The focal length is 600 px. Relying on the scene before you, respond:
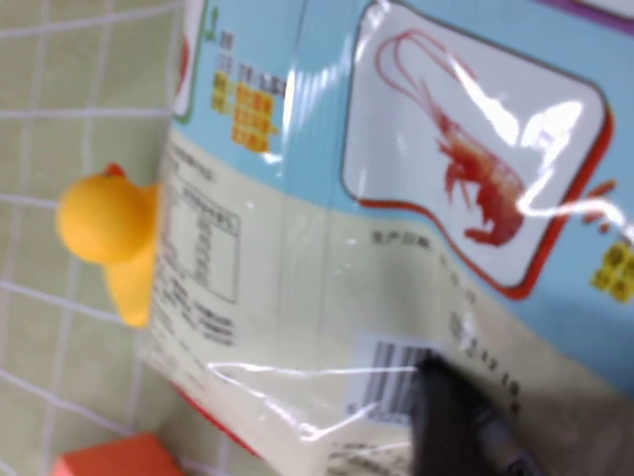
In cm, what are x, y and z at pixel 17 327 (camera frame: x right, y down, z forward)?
(-13.3, 3.4, 27.2)

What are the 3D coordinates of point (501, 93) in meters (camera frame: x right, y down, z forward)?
(0.029, -0.024, 0.093)

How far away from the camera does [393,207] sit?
0.11 meters

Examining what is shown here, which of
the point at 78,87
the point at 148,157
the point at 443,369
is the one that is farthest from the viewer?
the point at 78,87

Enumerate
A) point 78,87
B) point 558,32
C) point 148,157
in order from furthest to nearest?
point 78,87 → point 148,157 → point 558,32

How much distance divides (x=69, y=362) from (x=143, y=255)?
0.09 meters

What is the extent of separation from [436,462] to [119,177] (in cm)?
14.7

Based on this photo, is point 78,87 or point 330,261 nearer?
point 330,261

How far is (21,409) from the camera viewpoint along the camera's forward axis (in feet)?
0.87

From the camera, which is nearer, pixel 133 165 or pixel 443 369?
pixel 443 369

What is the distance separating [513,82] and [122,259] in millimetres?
135

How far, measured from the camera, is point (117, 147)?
0.801ft

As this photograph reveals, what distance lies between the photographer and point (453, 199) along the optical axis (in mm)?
99

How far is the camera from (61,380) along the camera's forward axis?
0.25 meters

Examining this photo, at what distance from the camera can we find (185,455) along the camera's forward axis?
209 mm

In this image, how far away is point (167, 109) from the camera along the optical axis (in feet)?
0.75

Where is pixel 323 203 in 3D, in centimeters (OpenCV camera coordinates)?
(0.2, -0.9, 11.3)

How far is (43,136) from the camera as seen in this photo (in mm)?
273

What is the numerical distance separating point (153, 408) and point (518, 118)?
0.17 metres

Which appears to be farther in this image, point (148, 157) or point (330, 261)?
point (148, 157)

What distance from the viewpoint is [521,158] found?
92mm

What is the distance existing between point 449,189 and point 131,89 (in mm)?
180
